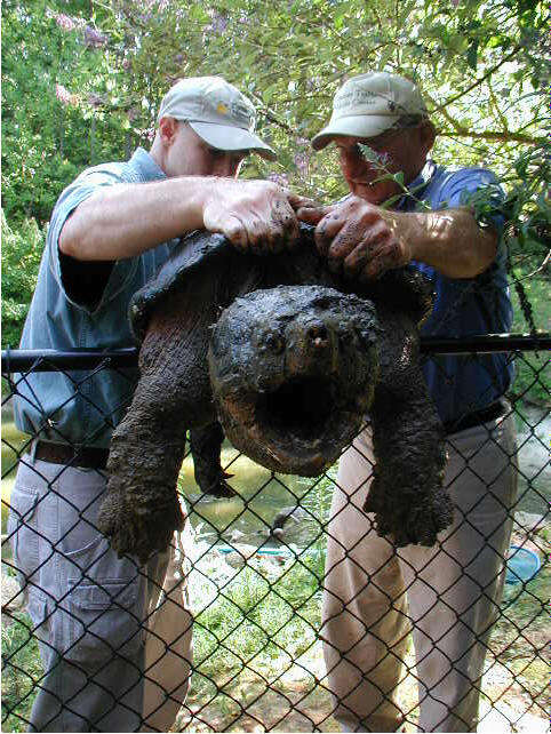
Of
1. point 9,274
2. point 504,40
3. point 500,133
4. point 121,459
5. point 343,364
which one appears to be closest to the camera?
point 343,364

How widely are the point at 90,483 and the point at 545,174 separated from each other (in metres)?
1.37

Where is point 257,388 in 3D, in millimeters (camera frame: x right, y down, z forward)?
(-27, 32, 1021)

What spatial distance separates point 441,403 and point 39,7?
10.1m

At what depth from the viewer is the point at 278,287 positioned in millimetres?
1111

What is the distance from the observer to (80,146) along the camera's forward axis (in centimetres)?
1222

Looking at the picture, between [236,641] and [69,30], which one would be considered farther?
[69,30]

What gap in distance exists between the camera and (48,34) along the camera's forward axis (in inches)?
461

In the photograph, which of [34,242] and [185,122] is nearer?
[185,122]

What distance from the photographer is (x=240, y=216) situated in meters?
1.19

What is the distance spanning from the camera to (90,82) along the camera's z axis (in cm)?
1116

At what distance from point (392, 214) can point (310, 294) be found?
375mm

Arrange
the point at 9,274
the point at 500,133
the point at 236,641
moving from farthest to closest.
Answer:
1. the point at 9,274
2. the point at 236,641
3. the point at 500,133

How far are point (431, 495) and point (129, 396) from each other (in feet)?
2.54

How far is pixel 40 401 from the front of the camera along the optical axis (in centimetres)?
172

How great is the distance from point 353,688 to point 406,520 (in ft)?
3.43

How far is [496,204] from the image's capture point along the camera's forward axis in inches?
63.0

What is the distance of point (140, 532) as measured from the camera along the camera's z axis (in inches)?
48.3

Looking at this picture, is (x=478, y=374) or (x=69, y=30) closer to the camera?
(x=478, y=374)

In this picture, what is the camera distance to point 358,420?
42.7 inches

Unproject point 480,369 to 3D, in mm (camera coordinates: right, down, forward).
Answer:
(599, 8, 1957)

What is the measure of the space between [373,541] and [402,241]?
1.18 m

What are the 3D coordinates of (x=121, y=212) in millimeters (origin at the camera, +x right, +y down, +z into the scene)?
(-302, -304, 1315)
